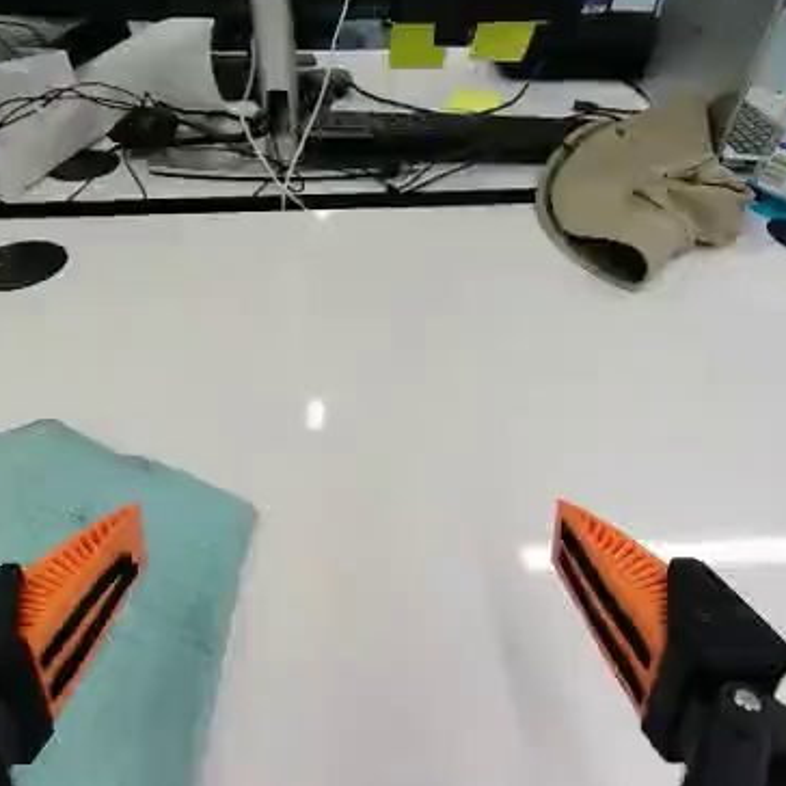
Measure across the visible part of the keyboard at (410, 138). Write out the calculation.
Physical size ≈ 31.6 cm
Edges: (309, 138), (562, 138)
Apparent size = 562 − 309 = 253 px
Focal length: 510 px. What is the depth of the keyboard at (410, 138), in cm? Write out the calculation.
Distance = focal length × physical size / apparent size = 510 × 31.6 / 253 = 63.7 cm
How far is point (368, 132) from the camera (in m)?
0.638
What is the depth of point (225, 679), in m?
0.251
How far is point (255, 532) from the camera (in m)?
0.307
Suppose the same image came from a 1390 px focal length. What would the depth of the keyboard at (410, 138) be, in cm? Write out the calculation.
Distance = focal length × physical size / apparent size = 1390 × 31.6 / 253 = 173.6 cm
